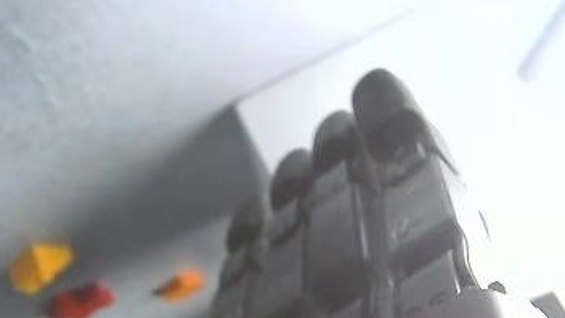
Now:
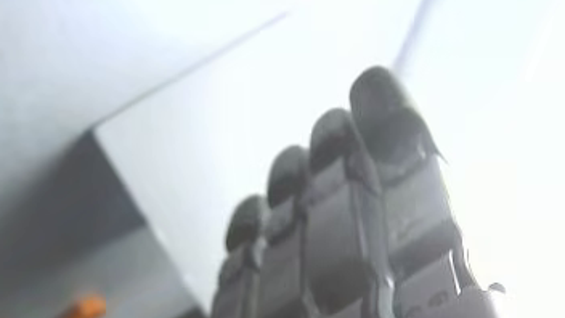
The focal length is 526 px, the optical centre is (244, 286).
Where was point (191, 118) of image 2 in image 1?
[331, 97]
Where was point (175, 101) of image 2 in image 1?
[317, 80]
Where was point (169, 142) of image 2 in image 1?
[307, 119]
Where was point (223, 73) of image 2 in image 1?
[367, 54]
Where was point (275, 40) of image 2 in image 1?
[422, 24]
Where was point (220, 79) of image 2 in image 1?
[363, 60]
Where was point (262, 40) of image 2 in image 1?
[409, 23]
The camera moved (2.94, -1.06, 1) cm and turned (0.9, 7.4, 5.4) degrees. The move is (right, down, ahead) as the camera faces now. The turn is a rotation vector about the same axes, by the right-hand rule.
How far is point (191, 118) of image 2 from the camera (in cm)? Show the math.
Same point in image 1: (331, 97)
Lens distortion: small
With the camera's turn undone = (331, 97) rotated by (-0.9, -7.4, -5.4) degrees = (245, 104)
Parallax in x = 245 − 191 = 54 px
Pixels from centre = 245 − 244 = 1 px
Depth = (focal length × move right − pixels from centre × move ahead) / parallax = (526 × 2.94 − 1 × 1) / 54 = (1546.44 − 1) / 54 = 1545.44 / 54 = 28.6 cm
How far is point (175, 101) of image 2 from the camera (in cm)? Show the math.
Same point in image 1: (317, 80)
Lens distortion: small
With the camera's turn undone = (317, 80) rotated by (-0.9, -7.4, -5.4) degrees = (229, 88)
Parallax in x = 229 − 175 = 54 px
Pixels from centre = 229 − 244 = -15 px
Depth = (focal length × move right − pixels from centre × move ahead) / parallax = (526 × 2.94 − (-15) × 1) / 54 = (1546.44 − (-15)) / 54 = 1561.44 / 54 = 28.9 cm
